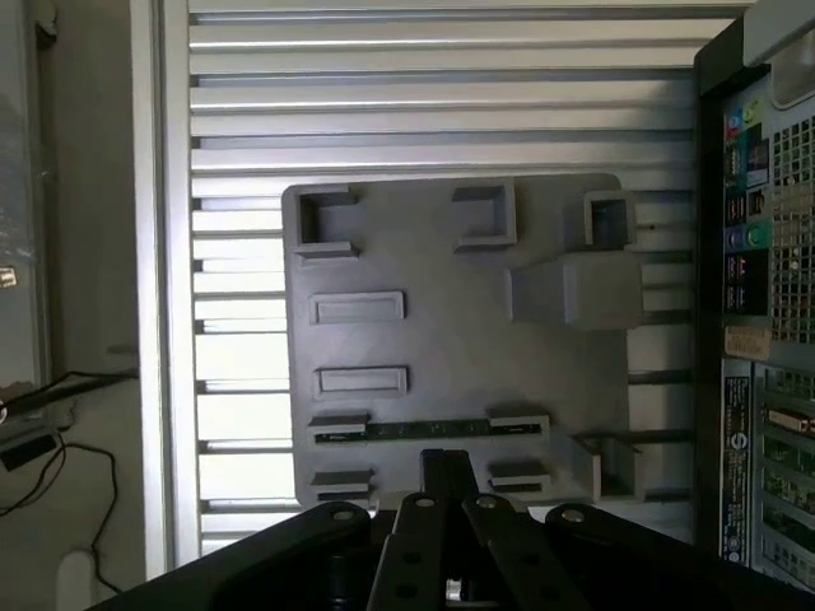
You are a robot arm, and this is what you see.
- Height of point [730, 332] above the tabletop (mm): 25
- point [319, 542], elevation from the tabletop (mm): 236
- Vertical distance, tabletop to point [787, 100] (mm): 69
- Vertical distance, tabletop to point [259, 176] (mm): 0
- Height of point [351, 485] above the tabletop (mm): 30
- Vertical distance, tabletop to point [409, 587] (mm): 252
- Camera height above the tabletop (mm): 327
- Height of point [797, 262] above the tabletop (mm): 76
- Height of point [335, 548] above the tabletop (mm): 234
